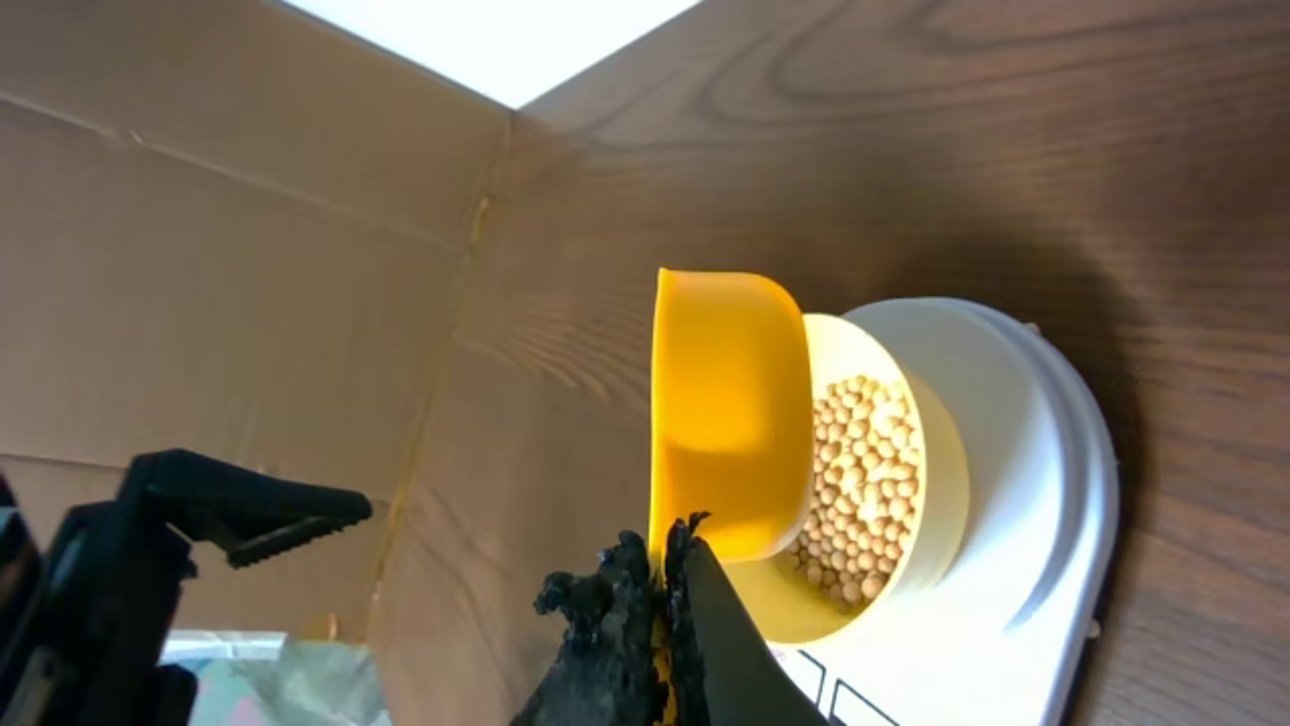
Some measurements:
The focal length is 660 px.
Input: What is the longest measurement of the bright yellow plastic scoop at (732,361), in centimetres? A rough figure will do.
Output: 6
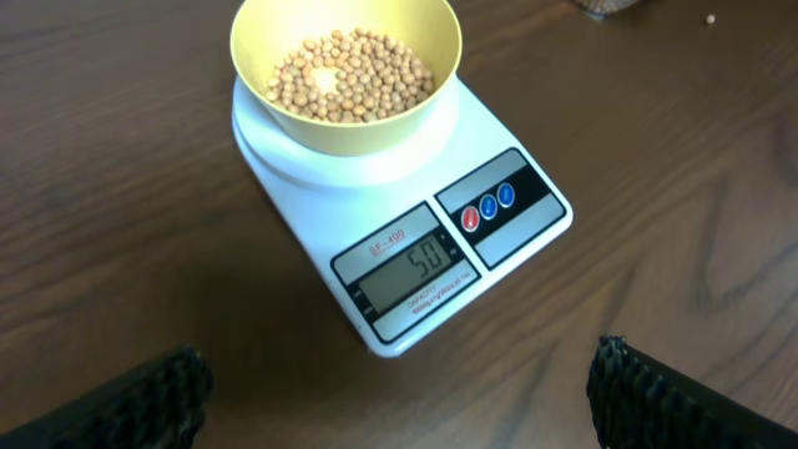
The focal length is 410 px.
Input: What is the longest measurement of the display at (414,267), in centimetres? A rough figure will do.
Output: 5
